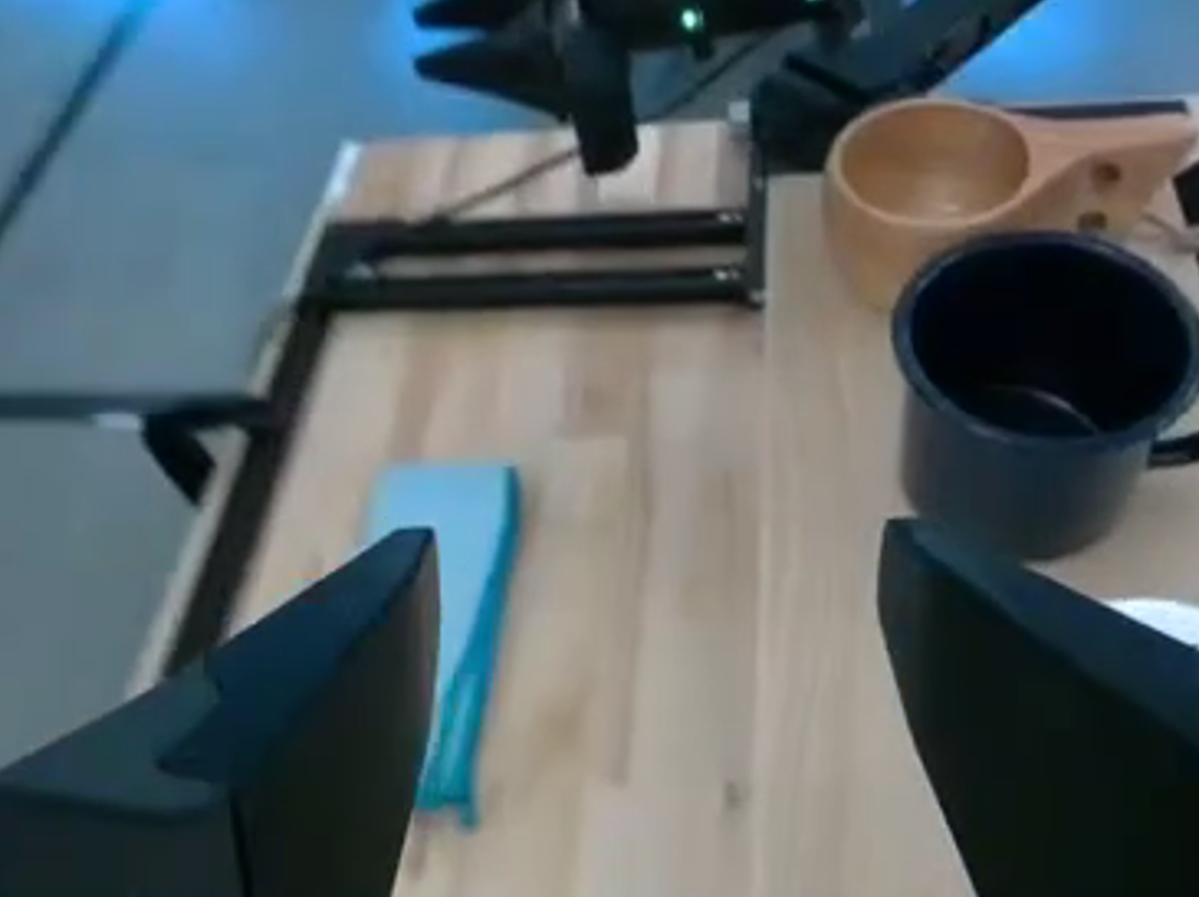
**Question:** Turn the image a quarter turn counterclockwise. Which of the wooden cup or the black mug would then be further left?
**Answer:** the wooden cup

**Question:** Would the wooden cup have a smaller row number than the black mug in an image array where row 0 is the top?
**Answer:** yes

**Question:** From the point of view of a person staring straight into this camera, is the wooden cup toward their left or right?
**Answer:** left

